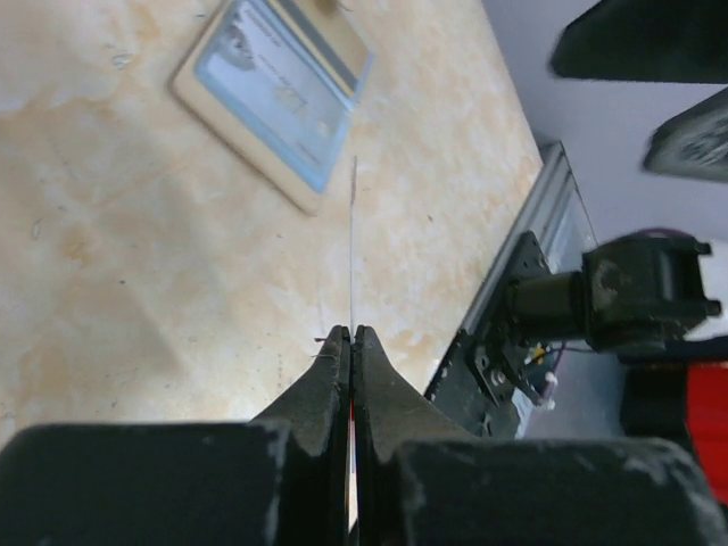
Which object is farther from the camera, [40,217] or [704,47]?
[40,217]

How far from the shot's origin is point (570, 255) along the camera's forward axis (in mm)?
632

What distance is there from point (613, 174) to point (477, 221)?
0.333 meters

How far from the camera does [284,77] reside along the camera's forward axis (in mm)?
275

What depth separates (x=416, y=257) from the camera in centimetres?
37.2

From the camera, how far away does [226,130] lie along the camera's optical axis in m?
0.246

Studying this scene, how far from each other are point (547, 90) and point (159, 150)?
0.571 m

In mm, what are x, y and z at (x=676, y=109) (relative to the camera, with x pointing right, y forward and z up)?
(378, 598, 198)

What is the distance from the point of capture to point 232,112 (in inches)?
9.77

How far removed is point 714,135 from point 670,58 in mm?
57

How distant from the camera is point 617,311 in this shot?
370 millimetres

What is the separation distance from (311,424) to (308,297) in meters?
0.204

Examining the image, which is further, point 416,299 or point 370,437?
point 416,299

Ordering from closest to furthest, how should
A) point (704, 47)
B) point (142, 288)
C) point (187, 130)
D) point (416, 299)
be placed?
1. point (704, 47)
2. point (142, 288)
3. point (187, 130)
4. point (416, 299)

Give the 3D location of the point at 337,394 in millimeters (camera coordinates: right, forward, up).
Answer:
(-5, 94, -23)

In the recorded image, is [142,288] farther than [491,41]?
No

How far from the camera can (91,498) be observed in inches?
1.21

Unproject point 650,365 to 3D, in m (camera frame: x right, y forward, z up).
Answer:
(0.413, 0.714, -0.134)

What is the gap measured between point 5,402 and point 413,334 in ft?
0.813

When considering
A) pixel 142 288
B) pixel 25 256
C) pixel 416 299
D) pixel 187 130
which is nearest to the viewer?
pixel 25 256

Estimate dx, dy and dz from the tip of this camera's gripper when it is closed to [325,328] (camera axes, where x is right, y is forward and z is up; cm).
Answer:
(-1.9, 13.8, -1.3)

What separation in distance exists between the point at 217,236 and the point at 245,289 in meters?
0.030

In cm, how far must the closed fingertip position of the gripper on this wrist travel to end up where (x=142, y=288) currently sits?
10.8

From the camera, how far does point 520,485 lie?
32 millimetres

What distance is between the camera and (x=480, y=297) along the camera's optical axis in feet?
1.432

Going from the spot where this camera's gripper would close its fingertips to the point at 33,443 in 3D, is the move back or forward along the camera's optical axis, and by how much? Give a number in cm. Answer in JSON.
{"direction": "back", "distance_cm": 11.6}

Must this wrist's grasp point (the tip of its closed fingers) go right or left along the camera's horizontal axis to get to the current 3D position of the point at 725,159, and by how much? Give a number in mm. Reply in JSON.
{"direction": "right", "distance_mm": 82}
